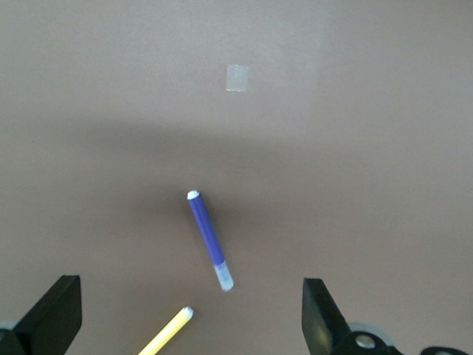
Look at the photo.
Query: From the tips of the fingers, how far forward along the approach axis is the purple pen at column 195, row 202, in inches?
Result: 11.1
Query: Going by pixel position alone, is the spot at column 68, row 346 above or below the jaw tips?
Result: Below.
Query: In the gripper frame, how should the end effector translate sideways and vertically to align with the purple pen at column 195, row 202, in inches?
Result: left: 0.6 / down: 1.3
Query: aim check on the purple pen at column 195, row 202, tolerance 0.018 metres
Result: No.
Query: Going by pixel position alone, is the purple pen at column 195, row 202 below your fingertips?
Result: No.
